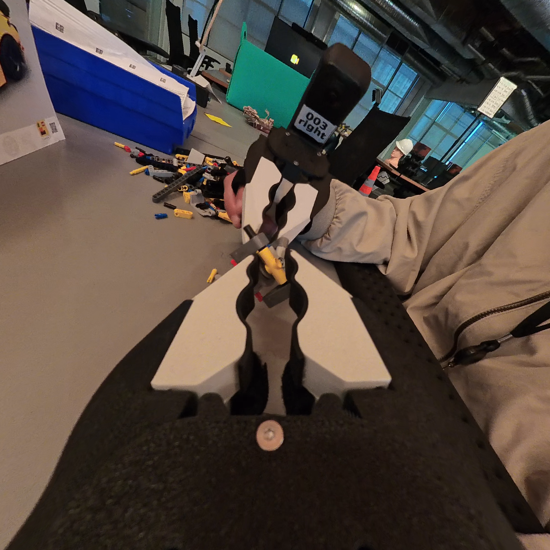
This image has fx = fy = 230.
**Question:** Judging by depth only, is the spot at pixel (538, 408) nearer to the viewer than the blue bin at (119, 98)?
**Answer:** yes

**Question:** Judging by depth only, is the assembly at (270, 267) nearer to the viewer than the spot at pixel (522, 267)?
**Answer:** yes

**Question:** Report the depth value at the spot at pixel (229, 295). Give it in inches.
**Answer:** 3.8 inches

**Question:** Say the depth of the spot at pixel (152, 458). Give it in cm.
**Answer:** 4.6 centimetres

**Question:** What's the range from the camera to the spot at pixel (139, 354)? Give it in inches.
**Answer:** 2.8 inches

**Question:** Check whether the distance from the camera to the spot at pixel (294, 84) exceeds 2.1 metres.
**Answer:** no

